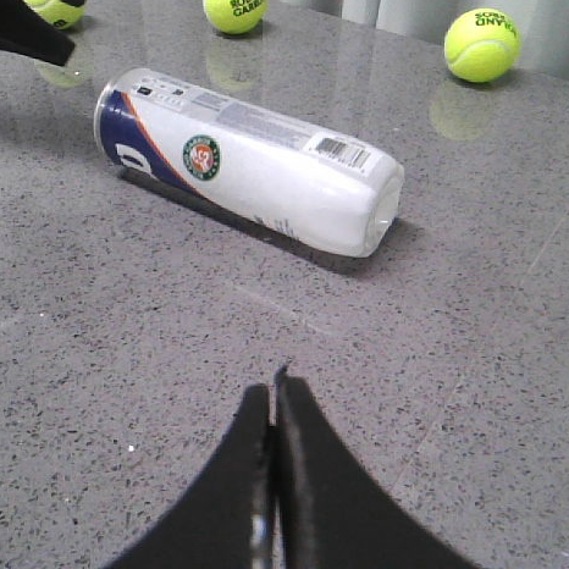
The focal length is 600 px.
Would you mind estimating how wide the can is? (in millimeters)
69 mm

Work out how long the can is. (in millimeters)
215 mm

